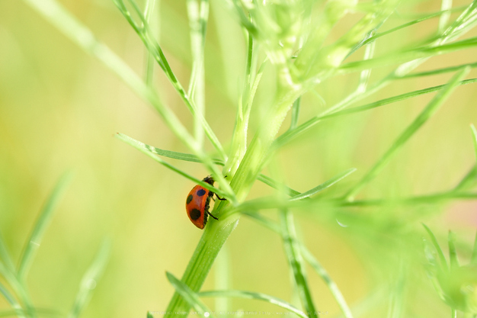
how far away is the thick green stalk located at 241,191 from the camera in this shot
(Unit: metres) Use a full sentence.
Answer: From the viewpoint of this photo, the thick green stalk located at 241,191 is 0.066 m away.
